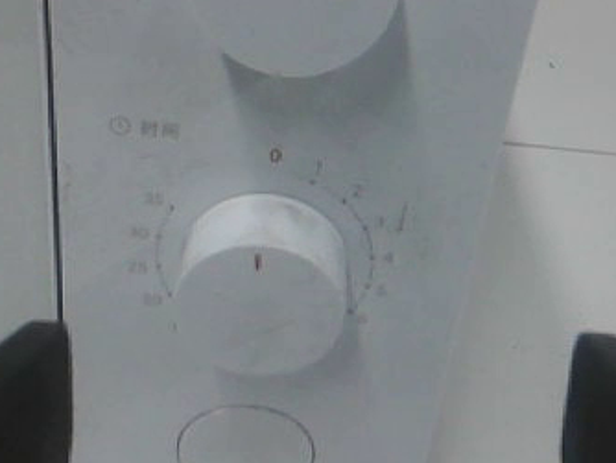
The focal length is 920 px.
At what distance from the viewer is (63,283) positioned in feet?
0.704

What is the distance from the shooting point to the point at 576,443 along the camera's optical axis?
0.379 ft

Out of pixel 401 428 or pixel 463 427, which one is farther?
pixel 463 427

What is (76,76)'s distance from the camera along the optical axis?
18.4 cm

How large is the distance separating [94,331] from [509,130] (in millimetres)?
311

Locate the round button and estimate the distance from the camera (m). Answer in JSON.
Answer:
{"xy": [246, 449], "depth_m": 0.247}

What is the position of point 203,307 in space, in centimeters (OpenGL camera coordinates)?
(-2.2, -1.6, -19.7)

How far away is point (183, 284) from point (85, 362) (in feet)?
0.162

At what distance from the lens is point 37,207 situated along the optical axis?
0.665 ft

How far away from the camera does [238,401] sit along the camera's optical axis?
0.236m

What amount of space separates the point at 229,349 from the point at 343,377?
0.128 feet

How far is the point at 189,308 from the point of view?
198mm

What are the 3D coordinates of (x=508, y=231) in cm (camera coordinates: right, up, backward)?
(8.9, 0.0, -40.8)

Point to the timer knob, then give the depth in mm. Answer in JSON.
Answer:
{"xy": [264, 279], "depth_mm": 193}

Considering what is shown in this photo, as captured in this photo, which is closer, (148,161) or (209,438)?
(148,161)

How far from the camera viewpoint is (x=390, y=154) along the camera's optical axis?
194 millimetres

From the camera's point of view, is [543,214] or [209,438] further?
[543,214]

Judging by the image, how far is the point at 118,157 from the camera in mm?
195

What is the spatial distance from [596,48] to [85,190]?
45.5 cm
